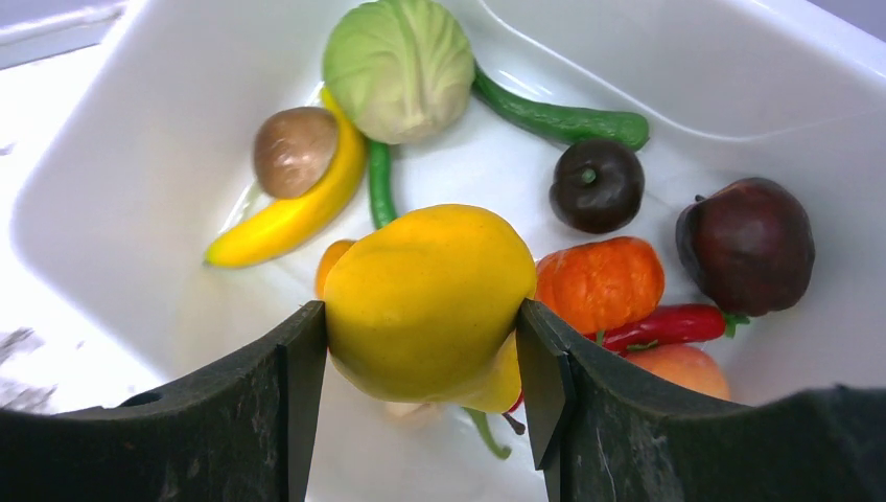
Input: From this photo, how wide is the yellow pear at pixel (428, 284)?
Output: 5.8 centimeters
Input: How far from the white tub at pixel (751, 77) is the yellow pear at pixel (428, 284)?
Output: 21.4 centimeters
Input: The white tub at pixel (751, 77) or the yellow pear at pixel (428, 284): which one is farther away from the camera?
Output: The white tub
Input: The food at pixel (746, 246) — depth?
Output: 26.0 centimeters
